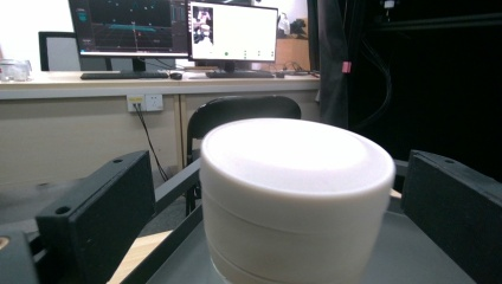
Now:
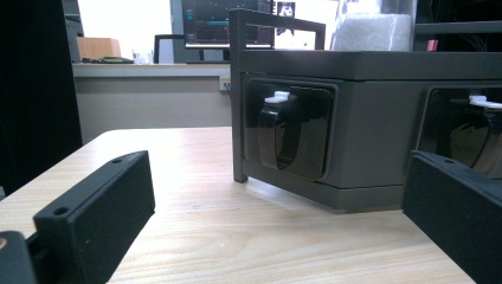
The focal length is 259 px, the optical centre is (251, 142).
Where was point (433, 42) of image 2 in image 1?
[347, 64]
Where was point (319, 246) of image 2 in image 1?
out of view
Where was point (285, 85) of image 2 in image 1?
out of view
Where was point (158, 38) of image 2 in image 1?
[43, 36]
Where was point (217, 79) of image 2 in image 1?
[124, 99]
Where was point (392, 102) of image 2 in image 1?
out of view
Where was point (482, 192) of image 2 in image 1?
on the gripper
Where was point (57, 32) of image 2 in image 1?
out of view
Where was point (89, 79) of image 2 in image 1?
out of view
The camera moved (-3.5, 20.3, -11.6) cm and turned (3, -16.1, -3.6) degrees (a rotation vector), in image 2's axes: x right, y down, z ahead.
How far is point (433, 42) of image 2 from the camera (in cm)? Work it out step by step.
Match in image 1: (347, 64)
Lens distortion: small
Corrected for the turn = (347, 64) rotated by (-3, 16.1, 3.6) degrees = (445, 77)
Parallax in y = 77 - 42 = 35 px
Pixels from centre = 77 - 142 = -65 px
Depth = (focal length · move down - pixels from centre · move ahead) / parallax = (259 · 20.3 - (-65) · (-11.6)) / 35 = (5257.7 - 754) / 35 = 4503.7 / 35 = 128.7 cm
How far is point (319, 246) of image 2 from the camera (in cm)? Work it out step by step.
Match in image 1: out of view, so can't triangulate
Depth by eye ≈ 18.6 cm
